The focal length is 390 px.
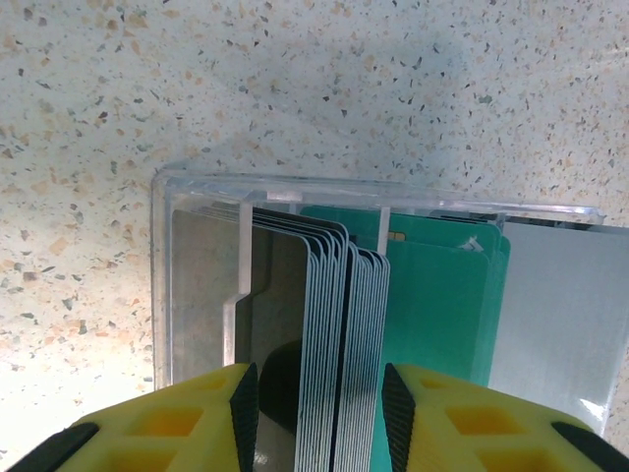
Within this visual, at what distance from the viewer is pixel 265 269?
8.8 cm

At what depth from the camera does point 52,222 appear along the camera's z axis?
10.9cm

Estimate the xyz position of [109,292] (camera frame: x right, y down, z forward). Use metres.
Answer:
(-0.064, 0.016, 0.119)

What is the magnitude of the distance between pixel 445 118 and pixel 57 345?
161mm

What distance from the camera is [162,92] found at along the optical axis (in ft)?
0.37

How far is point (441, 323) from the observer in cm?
10.7

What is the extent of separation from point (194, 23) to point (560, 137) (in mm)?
175

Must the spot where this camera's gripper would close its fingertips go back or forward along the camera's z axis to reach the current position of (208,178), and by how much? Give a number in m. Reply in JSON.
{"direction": "forward", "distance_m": 0.031}

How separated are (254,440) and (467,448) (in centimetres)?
5.1

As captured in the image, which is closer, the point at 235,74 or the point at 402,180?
the point at 235,74

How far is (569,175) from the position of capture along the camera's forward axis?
0.20 meters

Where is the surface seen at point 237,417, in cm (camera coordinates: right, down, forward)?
(-1.5, 3.4, 7.3)

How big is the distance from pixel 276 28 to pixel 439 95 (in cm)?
7.1

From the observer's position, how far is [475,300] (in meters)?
0.10

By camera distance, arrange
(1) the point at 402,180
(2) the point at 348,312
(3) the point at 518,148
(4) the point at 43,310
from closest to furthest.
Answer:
(2) the point at 348,312 < (4) the point at 43,310 < (1) the point at 402,180 < (3) the point at 518,148

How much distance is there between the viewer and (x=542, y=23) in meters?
0.17

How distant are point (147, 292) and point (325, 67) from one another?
0.316 ft

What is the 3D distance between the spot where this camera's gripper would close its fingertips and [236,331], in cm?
2.5

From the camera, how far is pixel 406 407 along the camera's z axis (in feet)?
0.24

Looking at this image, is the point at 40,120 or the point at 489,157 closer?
the point at 40,120

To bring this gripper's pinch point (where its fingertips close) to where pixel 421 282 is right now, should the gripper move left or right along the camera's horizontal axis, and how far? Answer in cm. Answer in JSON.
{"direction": "right", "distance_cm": 2.9}

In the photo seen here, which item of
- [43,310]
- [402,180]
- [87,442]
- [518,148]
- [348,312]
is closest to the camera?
[87,442]

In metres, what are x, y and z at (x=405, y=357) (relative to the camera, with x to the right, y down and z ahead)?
(0.026, 0.034, 0.110)

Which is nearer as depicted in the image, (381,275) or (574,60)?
(381,275)

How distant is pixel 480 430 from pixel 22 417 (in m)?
0.13

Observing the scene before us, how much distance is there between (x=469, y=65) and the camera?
158 millimetres

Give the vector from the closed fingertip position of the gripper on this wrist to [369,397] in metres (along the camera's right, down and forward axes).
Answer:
(0.012, 0.004, 0.002)
